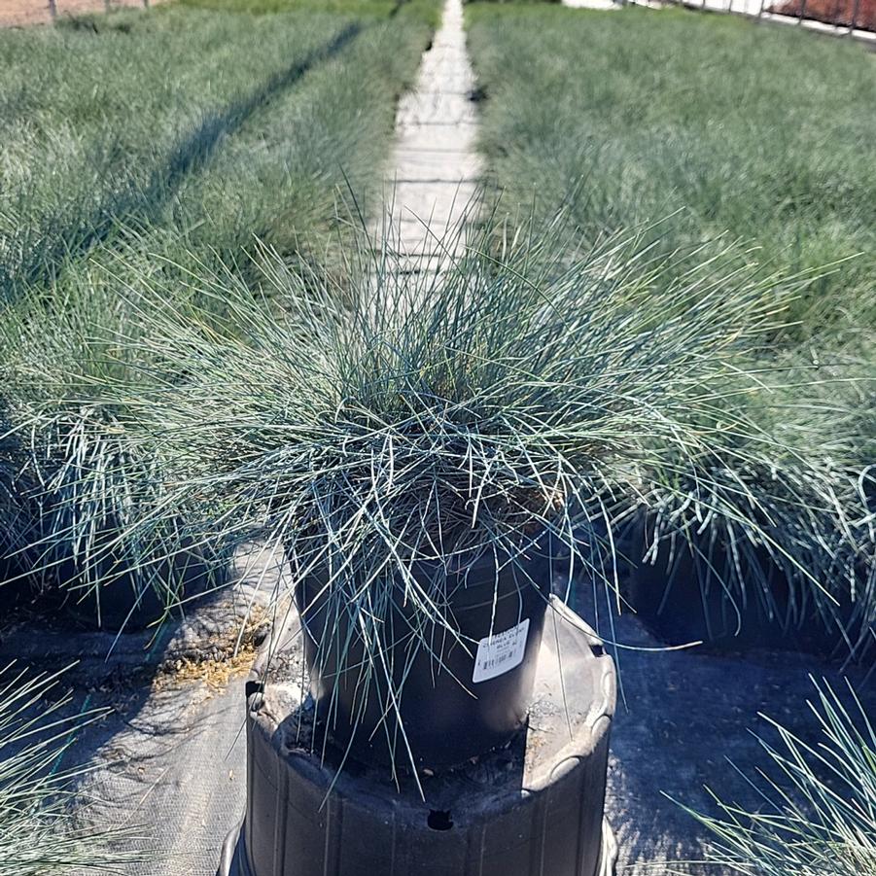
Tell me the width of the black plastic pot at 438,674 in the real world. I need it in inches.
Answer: Probably around 6.3 inches.
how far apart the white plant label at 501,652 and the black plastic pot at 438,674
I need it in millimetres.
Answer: It comes to 43 millimetres.
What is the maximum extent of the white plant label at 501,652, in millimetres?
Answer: Around 50 millimetres, longest side.
